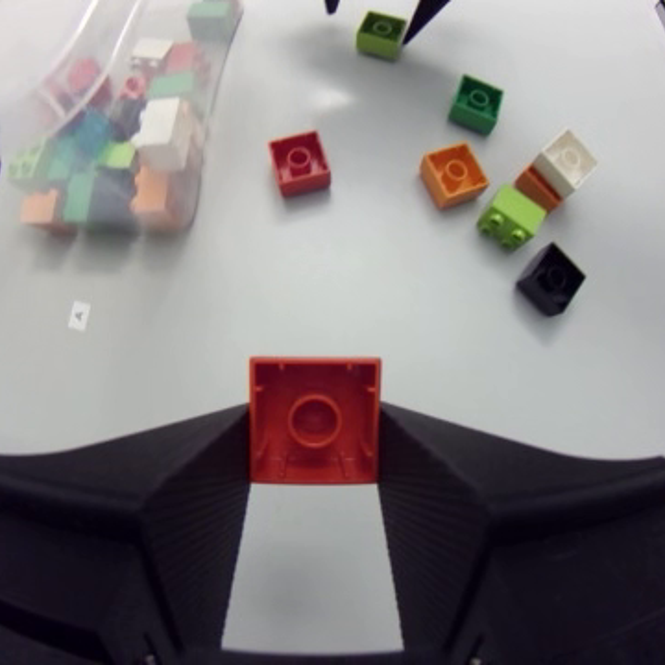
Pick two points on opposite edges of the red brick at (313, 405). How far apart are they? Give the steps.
True size ≈ 3.2 cm
Opposite edges: (312, 485), (314, 359)
Size in pixels = √((314 - 312)² + (485 - 359)²) = 126 px
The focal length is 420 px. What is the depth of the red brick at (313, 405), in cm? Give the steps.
Depth = focal length × true size / size in pixels = 420 × 3.2 / 126 = 10.7 cm
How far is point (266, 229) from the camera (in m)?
0.255
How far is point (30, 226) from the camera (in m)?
0.267
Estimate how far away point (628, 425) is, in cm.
22.0
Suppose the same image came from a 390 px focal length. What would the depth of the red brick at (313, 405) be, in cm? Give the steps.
Depth = focal length × true size / size in pixels = 390 × 3.2 / 126 = 9.9 cm
